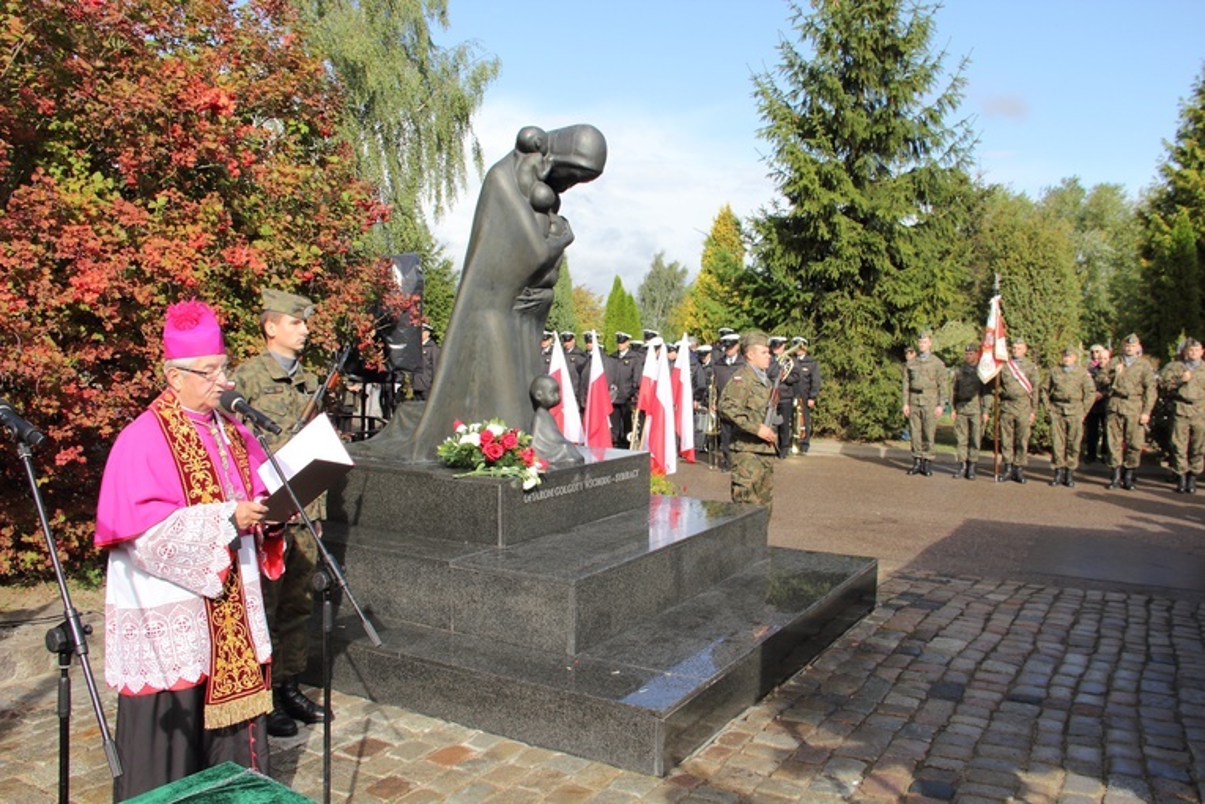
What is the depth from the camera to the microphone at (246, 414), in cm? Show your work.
Opposite edges: (221, 394), (280, 433)
True size across the line of sight ≈ 24.7 cm
Size in the image = sqrt((280 - 221)^2 + (433 - 394)^2) = 71 px
Focal length ≈ 930 px
Distance = focal length * true size / size in the image = 930 * 24.7 / 71 = 323.5 cm
